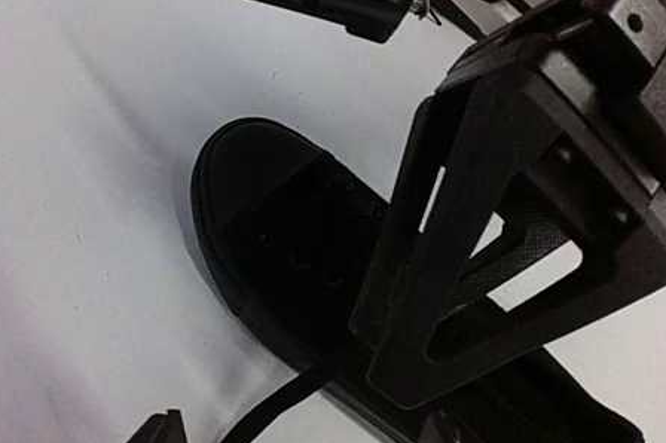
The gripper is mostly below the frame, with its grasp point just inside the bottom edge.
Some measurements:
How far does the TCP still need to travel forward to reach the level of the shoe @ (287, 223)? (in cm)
13.0 cm more.
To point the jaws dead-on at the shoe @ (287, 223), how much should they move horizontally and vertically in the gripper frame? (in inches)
Move 0.4 in to the left and 1.1 in down.
